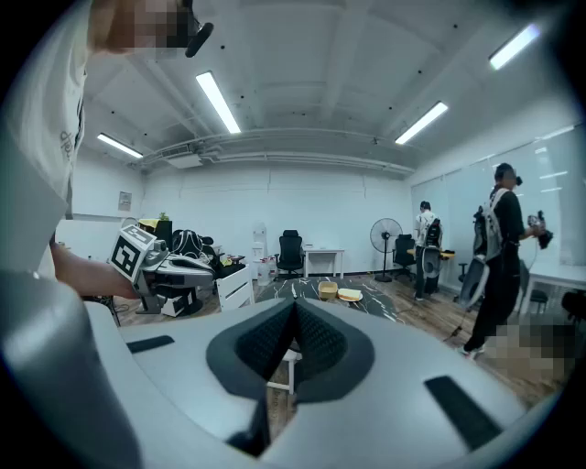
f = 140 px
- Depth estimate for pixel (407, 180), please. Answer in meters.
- The depth is 3.0 meters.
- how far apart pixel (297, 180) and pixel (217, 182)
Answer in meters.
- ~2.1 meters
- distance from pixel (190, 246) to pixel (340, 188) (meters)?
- My estimate is 3.3 meters.
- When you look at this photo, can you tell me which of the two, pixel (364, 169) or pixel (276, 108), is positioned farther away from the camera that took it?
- Pixel (364, 169), by depth.
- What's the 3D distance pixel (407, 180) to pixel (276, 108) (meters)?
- Close to 3.8 meters.
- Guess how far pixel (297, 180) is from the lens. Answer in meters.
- Estimated at 3.3 meters.
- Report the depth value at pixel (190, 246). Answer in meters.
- It's 1.5 meters away.
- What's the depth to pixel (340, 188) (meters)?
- Depth: 3.3 meters.
